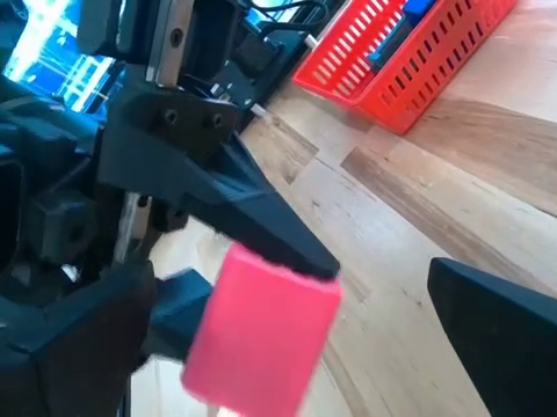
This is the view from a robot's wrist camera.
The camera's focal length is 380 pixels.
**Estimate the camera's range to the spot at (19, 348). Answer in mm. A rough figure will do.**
57

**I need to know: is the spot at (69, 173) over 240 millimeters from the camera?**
No

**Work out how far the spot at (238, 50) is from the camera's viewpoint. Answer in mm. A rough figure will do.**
463

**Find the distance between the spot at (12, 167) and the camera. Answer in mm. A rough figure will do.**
120

